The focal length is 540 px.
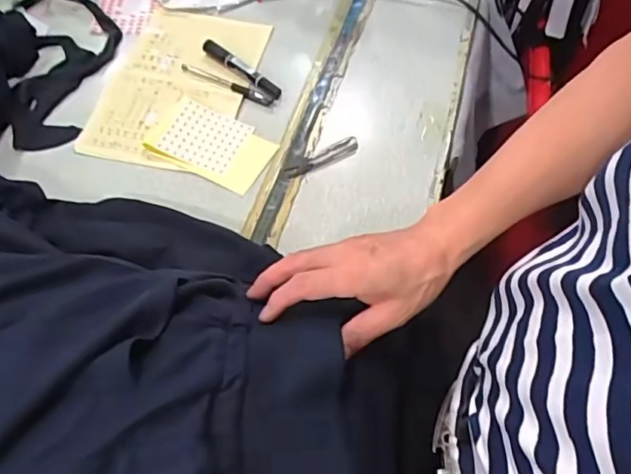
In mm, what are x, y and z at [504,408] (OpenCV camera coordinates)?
(109, 99, 313)

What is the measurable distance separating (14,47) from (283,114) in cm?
38.5

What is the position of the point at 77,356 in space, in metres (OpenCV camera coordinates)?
(-0.154, 0.077, 0.353)

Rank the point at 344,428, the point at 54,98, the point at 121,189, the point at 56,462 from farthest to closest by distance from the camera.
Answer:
the point at 54,98 > the point at 121,189 > the point at 344,428 > the point at 56,462

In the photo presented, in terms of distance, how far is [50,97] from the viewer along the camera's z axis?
0.740 metres

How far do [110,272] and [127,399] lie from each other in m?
0.127

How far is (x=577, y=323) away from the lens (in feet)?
0.863

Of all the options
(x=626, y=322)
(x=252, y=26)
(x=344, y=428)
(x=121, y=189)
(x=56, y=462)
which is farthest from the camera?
(x=252, y=26)

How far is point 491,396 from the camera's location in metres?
0.336

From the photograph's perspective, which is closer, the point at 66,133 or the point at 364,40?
the point at 66,133

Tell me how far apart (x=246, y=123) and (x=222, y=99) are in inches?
2.35

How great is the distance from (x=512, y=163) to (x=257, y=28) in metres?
0.526

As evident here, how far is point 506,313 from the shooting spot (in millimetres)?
365

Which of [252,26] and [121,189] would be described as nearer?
[121,189]

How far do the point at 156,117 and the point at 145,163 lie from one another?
0.245 feet

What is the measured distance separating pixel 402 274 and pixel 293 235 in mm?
238

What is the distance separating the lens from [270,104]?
0.736 meters

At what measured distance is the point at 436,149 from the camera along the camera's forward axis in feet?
2.251

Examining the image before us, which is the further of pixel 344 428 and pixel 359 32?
pixel 359 32

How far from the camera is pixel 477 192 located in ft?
1.400

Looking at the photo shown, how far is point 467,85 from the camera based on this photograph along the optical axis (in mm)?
756

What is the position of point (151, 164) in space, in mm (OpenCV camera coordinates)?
(-206, -91, 686)

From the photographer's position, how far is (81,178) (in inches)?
26.51
